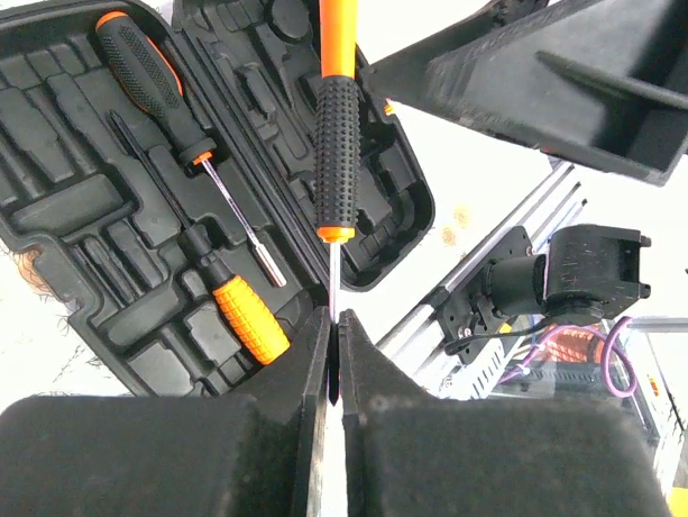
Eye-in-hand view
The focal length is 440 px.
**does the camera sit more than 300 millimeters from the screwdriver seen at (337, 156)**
No

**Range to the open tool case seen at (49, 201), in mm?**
239 millimeters

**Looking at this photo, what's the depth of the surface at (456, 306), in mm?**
446 millimeters

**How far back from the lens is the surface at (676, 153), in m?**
0.128 meters

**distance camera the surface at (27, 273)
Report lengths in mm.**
239 millimeters

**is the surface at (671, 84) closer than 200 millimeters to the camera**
Yes

